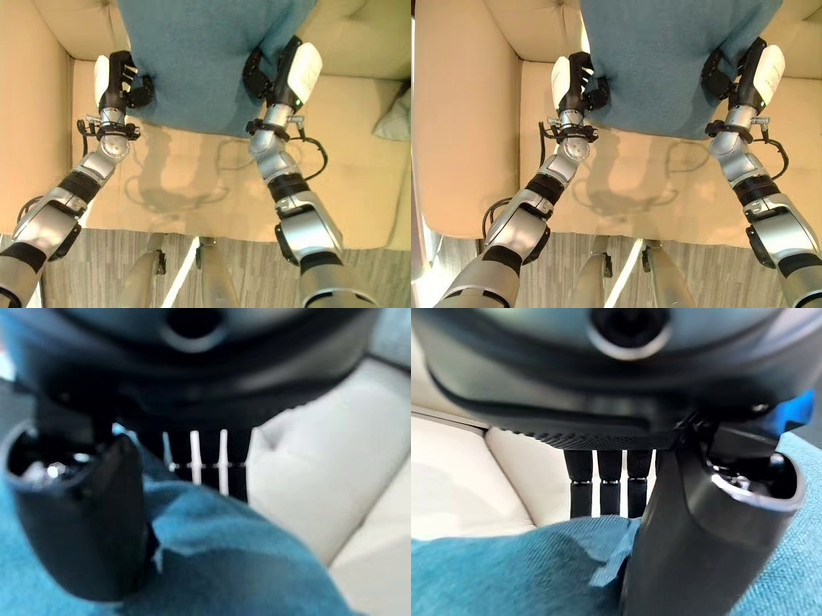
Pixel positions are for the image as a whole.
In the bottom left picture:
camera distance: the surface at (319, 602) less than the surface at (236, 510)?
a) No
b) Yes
b) Yes

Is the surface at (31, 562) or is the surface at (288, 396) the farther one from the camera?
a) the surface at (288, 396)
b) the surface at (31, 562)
b) the surface at (31, 562)

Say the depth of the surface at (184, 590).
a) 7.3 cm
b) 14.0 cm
a) 7.3 cm

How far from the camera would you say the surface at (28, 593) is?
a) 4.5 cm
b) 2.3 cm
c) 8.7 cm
c) 8.7 cm

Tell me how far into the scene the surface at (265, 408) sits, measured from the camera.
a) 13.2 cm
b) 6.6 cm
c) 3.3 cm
b) 6.6 cm

